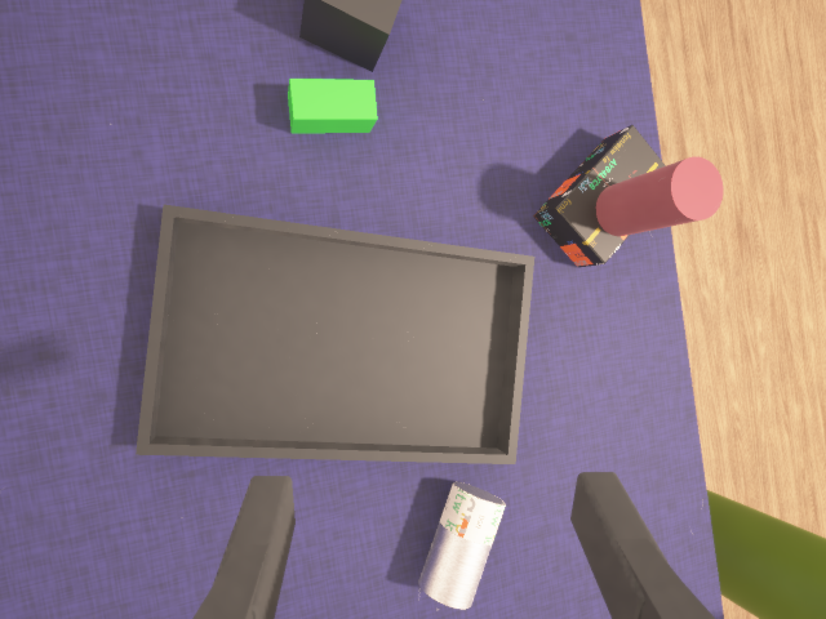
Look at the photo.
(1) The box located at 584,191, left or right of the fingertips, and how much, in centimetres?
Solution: Right 10.7 cm
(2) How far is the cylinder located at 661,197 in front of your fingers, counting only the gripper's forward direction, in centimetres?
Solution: 17.2 cm
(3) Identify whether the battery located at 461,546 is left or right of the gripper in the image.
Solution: Right
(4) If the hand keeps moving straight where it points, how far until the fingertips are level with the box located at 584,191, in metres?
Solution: 0.226 m
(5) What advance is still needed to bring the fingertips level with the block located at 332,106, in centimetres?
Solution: 21.3 cm
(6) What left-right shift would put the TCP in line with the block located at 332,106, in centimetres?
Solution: Left 4.0 cm
